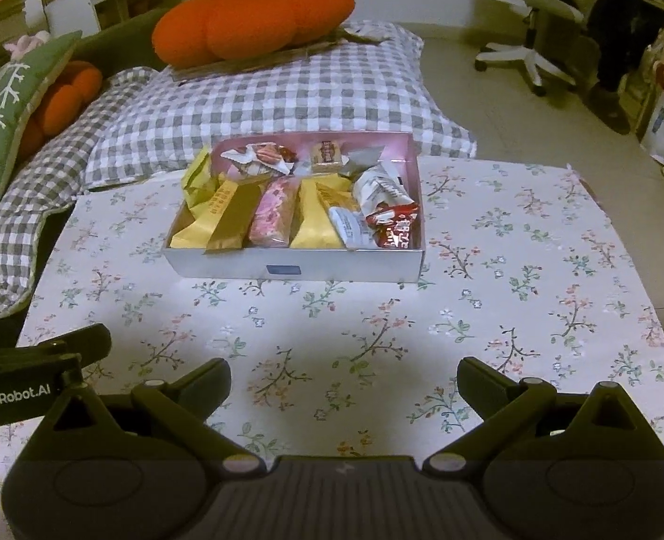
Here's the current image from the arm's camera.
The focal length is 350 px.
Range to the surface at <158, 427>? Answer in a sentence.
The range from the camera to the surface at <158, 427> is 69 mm.
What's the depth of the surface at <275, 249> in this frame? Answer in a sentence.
The camera sees the surface at <275, 249> at a depth of 304 mm.
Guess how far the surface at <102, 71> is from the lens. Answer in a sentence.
Looking through the camera, the surface at <102, 71> is about 626 mm away.
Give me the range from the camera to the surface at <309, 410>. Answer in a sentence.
From the viewpoint of this photo, the surface at <309, 410> is 260 mm away.
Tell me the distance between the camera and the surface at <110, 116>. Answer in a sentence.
From where the picture was taken, the surface at <110, 116> is about 542 mm away.
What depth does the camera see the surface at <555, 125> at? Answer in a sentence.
Judging by eye, the surface at <555, 125> is 1145 mm from the camera.
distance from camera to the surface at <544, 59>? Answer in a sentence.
From where the picture was taken, the surface at <544, 59> is about 1290 mm away.
